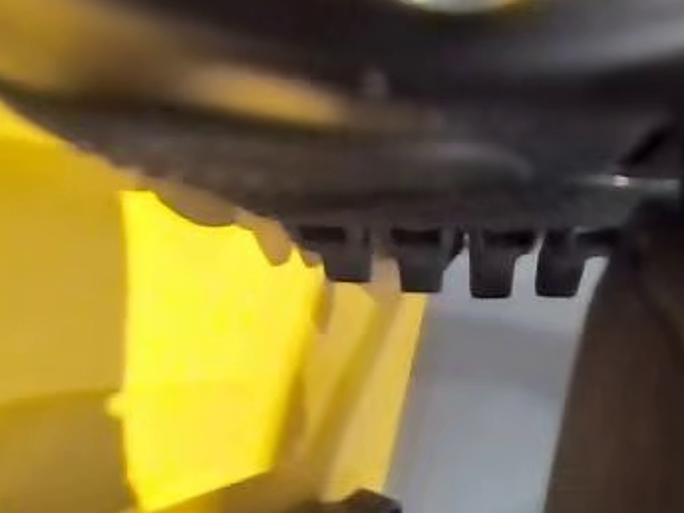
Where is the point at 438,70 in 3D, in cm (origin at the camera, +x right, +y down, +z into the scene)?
(0.8, -1.5, 4.9)

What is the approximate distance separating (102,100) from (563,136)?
41 millimetres

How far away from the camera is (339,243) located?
0.345 feet

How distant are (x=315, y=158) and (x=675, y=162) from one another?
0.116ft

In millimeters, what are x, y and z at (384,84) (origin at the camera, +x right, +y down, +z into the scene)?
(4, -14, 52)

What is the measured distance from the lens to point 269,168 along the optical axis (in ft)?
0.212

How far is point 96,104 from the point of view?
60 mm

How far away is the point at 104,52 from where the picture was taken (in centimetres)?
5.6

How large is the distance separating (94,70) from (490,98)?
0.033m

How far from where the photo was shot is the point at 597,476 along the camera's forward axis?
0.070m

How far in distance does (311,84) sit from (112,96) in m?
0.018

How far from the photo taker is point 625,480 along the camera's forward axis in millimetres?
62

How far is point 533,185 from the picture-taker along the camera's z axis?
0.063 meters

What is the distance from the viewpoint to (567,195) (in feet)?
0.213

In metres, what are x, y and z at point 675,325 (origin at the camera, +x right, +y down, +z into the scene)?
(0.033, 0.007, 0.054)

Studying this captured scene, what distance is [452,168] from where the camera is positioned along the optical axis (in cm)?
6.0

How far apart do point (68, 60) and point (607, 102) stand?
4.5 centimetres
